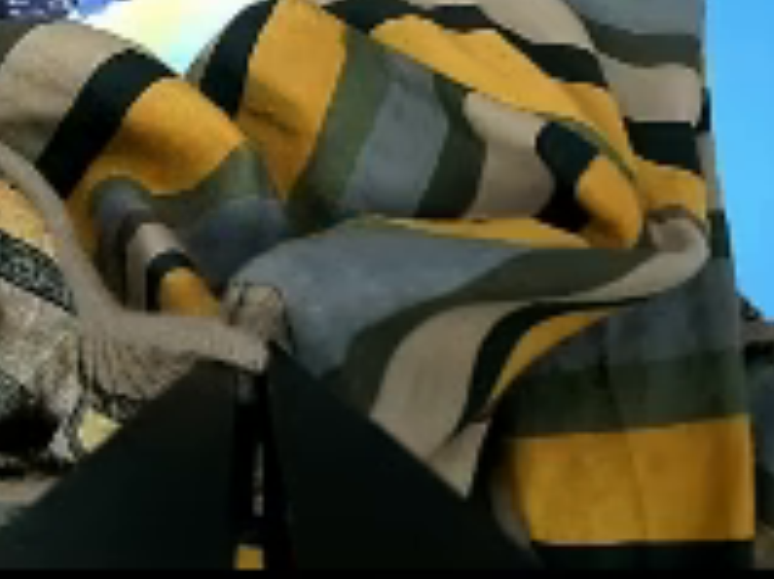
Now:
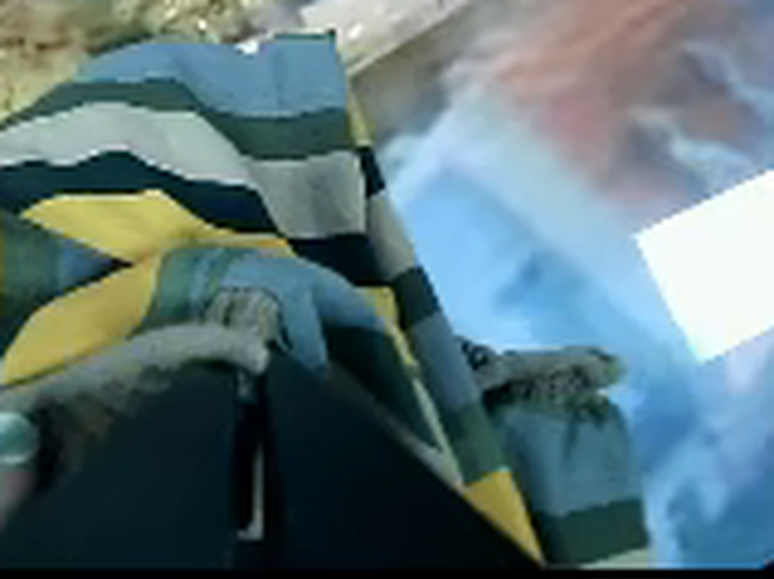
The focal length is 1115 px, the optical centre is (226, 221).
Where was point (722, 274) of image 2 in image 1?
out of view
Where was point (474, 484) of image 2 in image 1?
[709, 420]
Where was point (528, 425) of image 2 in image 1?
out of view
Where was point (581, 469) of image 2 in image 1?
out of view
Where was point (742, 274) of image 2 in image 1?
out of view
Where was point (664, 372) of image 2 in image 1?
out of view
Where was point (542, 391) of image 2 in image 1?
out of view
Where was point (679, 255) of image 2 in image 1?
out of view
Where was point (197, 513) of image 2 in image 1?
on the gripper
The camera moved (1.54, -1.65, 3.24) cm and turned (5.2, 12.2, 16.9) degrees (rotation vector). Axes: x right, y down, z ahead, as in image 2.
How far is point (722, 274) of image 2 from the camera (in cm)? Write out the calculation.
Same point in image 1: out of view, so can't triangulate
Depth by eye ≈ 35.4 cm
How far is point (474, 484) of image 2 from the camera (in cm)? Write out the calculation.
Same point in image 1: (709, 420)
Lens distortion: small
Corrected for the turn = (709, 420) rotated by (-5.2, -12.2, -16.9) degrees = (503, 399)
Disparity in y = 399 - 484 = -85 px
Pixels from centre = 399 - 221 = 178 px
Depth = (focal length × move down - pixels from centre × move ahead) / disparity = (1115 × (-1.65) - 178 × 3.24) / (-85) = (-1839.75 - 576.72) / (-85) = -2416.47 / (-85) = 28.4 cm
